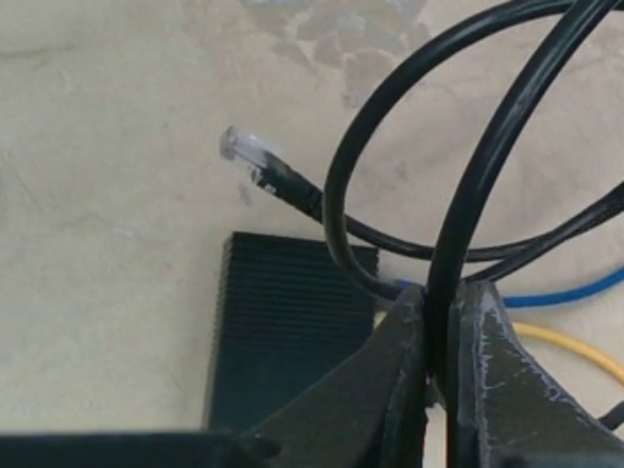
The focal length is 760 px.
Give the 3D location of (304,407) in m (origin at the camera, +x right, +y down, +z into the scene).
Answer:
(0.000, 0.020, 0.092)

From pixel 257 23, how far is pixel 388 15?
0.233 ft

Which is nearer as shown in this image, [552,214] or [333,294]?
[333,294]

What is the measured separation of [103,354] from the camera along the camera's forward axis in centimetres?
34.5

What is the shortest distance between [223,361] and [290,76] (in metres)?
0.145

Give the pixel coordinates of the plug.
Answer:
(248,150)

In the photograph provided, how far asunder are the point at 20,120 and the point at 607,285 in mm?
292

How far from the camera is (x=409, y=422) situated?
0.084 meters

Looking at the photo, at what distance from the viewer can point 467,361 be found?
0.102m

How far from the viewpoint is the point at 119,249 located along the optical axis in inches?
13.98

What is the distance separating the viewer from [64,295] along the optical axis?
13.67 inches

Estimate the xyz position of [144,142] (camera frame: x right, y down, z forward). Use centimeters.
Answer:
(-7.3, -4.2, 36.7)

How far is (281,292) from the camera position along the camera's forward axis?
33.8 centimetres

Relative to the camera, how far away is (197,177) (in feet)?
1.209

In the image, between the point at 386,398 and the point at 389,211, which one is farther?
the point at 389,211

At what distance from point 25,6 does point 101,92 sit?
0.051 meters

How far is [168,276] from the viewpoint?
357mm

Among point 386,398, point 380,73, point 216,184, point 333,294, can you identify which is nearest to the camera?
point 386,398
